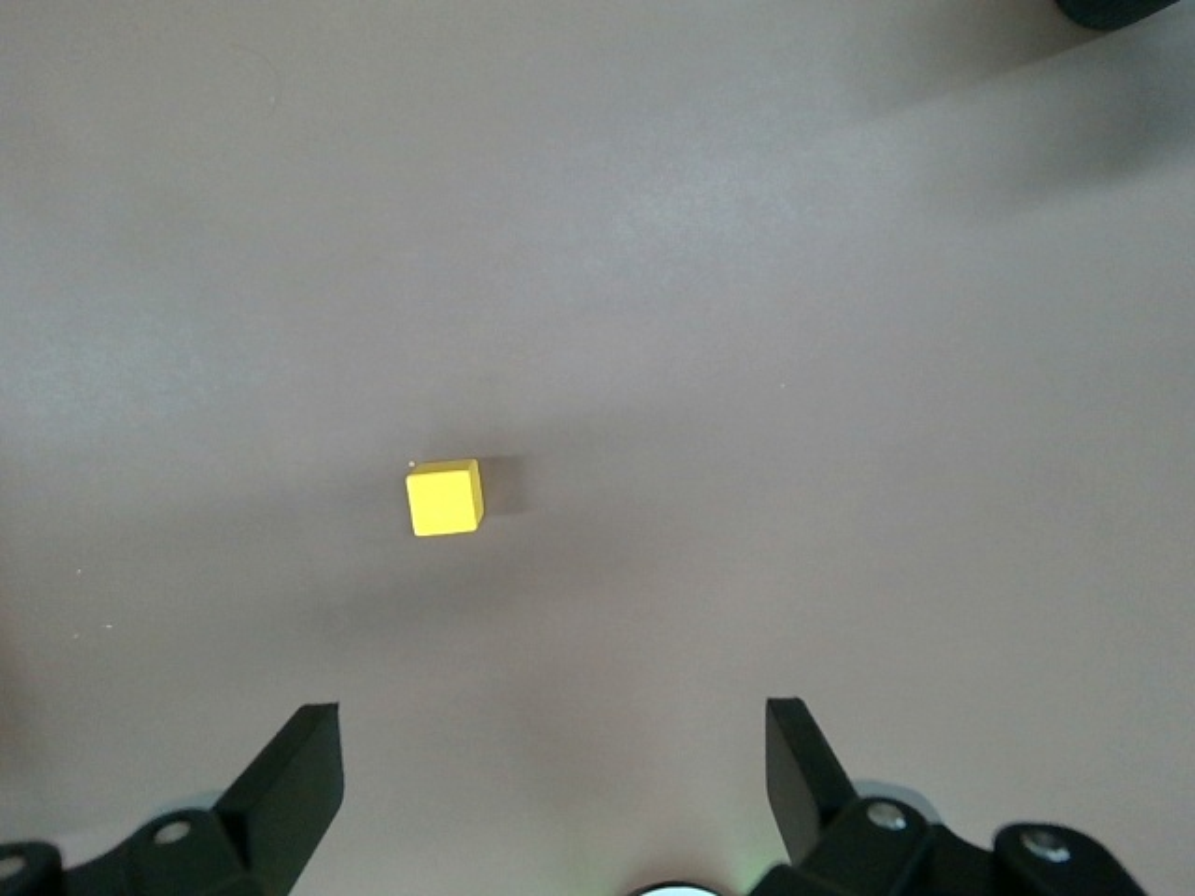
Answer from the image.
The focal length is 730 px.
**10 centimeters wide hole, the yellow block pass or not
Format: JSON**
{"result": true}

